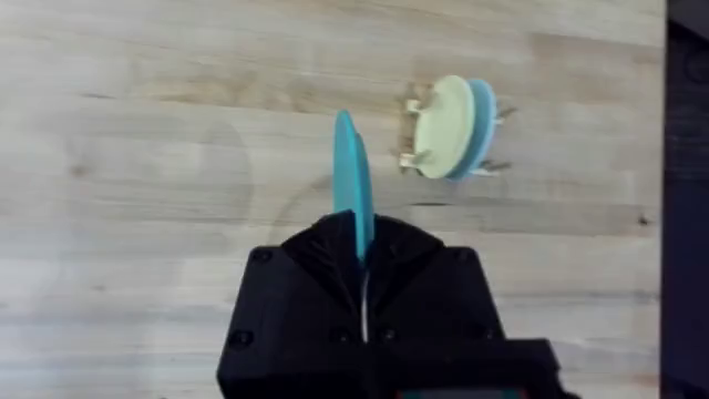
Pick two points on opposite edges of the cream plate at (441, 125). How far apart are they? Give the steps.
Actual size ≈ 10.9 cm
Opposite edges: (439, 176), (449, 77)
Apparent size = √((449 − 439)² + (176 − 77)²) = 100 px
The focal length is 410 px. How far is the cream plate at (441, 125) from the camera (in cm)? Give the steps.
Depth = focal length × actual size ÷ apparent size = 410 × 10.9 ÷ 100 = 44.7 cm
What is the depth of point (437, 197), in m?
0.515
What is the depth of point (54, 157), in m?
0.441
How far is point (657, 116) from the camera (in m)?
0.578
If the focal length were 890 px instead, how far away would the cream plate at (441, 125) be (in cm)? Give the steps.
Depth = focal length × actual size ÷ apparent size = 890 × 10.9 ÷ 100 = 97.0 cm
